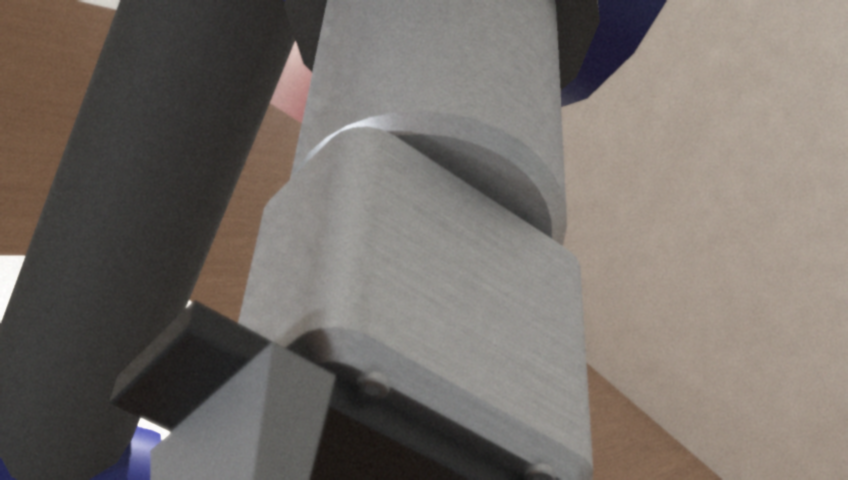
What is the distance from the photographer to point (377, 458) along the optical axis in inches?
7.03

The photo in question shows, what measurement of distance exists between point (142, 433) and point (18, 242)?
2.54m

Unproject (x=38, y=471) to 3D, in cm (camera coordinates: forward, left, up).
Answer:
(53.4, 17.7, -10.6)

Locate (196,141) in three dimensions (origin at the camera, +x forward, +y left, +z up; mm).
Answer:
(501, 98, 42)

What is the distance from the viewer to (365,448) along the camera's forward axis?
0.580 ft

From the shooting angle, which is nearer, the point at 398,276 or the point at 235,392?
the point at 235,392

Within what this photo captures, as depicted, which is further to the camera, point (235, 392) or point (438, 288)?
point (438, 288)

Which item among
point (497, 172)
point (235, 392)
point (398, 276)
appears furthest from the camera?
point (497, 172)

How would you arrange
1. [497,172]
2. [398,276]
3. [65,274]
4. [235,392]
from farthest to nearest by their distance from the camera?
[65,274] → [497,172] → [398,276] → [235,392]

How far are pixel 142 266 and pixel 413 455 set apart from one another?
0.36 metres

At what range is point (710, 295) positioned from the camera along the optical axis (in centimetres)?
376.7

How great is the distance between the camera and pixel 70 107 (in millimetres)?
4269

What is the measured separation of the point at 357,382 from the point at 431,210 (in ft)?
0.13

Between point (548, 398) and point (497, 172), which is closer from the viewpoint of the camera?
point (548, 398)

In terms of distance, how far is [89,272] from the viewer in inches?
20.06

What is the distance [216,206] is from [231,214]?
11.307 ft

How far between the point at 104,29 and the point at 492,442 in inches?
232.20

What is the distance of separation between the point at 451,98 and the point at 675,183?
3.84 meters

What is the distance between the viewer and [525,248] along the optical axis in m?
0.22

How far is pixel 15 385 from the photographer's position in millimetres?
527

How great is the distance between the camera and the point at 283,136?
17.402 feet

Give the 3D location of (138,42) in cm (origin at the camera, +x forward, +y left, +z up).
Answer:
(49.0, 12.0, 8.3)

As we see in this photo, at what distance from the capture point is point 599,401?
3.79 meters
